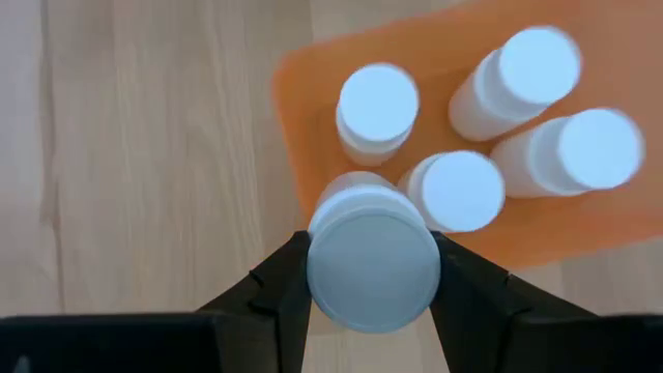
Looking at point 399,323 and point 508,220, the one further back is point 508,220.
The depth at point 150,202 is 233 millimeters.
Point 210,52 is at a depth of 241 millimeters.
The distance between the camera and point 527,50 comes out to 148 millimeters.
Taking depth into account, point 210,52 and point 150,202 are 116 millimeters apart.
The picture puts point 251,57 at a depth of 240 millimeters.
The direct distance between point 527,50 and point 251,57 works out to 175 millimeters.
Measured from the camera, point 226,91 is 239 millimeters away.
